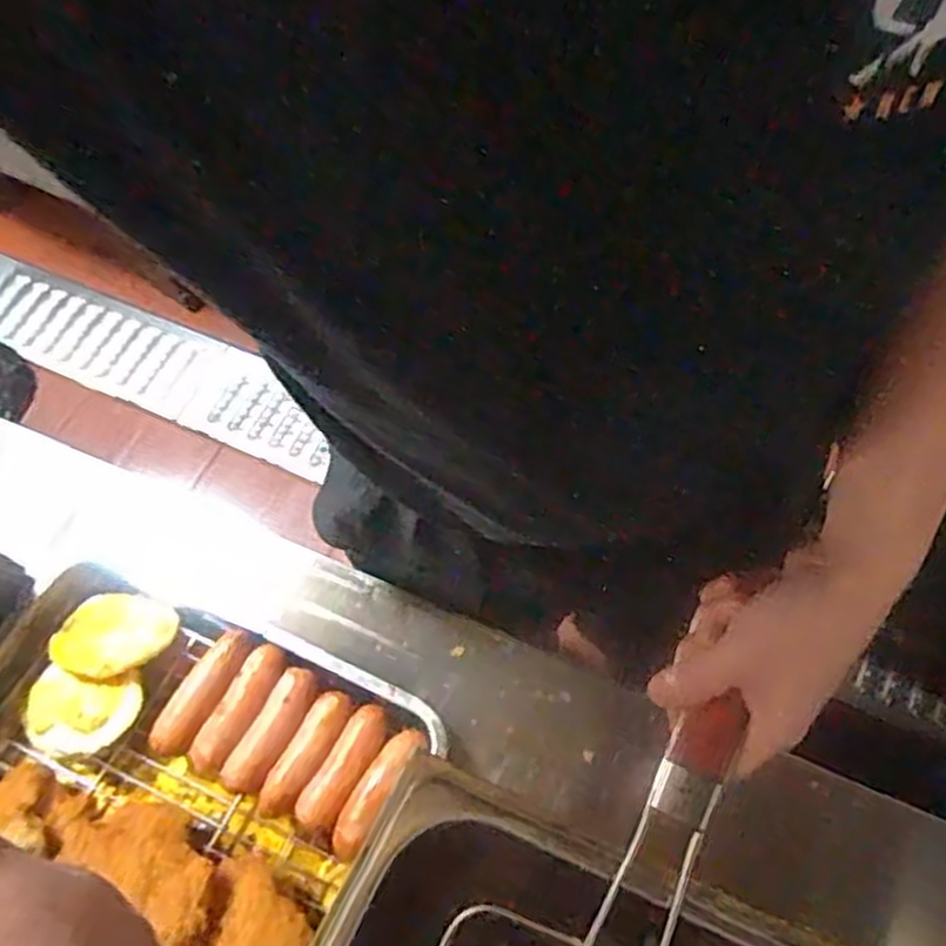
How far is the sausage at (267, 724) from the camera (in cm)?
63.2
